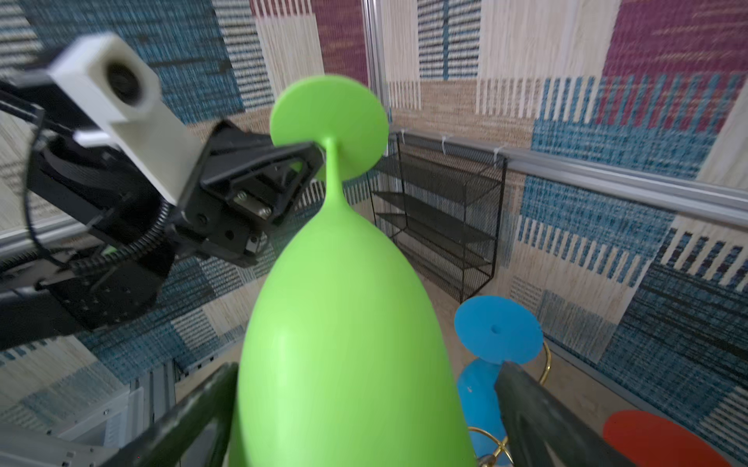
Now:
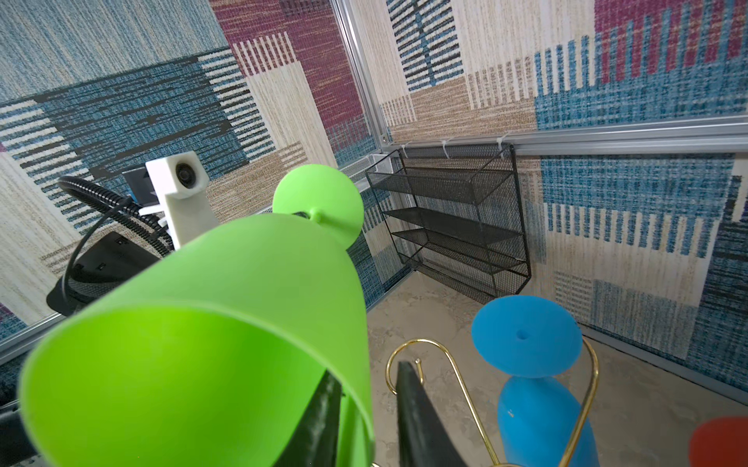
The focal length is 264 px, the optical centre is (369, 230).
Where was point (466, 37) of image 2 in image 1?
[488, 42]
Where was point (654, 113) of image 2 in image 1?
[628, 161]
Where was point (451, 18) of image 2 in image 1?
[478, 18]
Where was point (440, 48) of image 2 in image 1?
[460, 45]
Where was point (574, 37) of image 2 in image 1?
[583, 74]
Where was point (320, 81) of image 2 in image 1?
[332, 42]
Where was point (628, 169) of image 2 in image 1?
[595, 203]
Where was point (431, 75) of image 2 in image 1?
[446, 69]
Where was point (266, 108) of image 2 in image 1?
[272, 57]
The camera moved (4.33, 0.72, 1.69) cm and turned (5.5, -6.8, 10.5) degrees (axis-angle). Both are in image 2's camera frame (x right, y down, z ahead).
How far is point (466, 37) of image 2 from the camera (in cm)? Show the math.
In image 1: (488, 42)
Lens distortion: small, but non-square pixels can throw off triangulation
Estimated depth ≈ 46.8 cm
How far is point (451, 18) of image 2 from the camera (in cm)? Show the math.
In image 1: (478, 18)
Lens distortion: small, but non-square pixels can throw off triangulation
Estimated depth ≈ 47.2 cm
